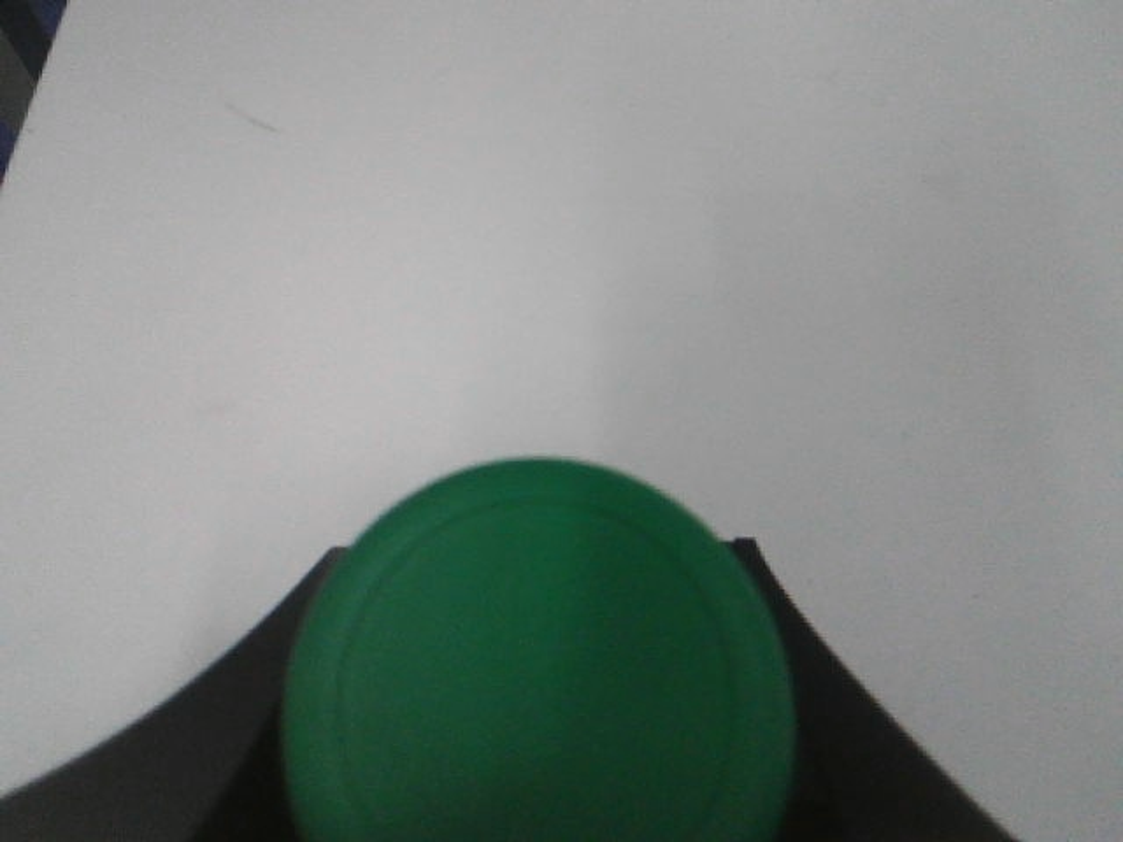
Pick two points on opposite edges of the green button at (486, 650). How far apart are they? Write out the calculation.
Actual size ≈ 4.2 cm
Endpoints: (293, 650), (781, 650)
Apparent size = 781 - 293 = 488 px
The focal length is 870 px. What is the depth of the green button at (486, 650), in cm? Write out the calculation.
Distance = focal length * actual size / apparent size = 870 * 4.2 / 488 = 7.5 cm
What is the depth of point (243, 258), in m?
0.178
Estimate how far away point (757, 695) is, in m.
0.073
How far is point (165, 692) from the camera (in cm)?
15.2
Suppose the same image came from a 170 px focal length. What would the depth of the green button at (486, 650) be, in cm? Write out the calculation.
Distance = focal length * actual size / apparent size = 170 * 4.2 / 488 = 1.5 cm
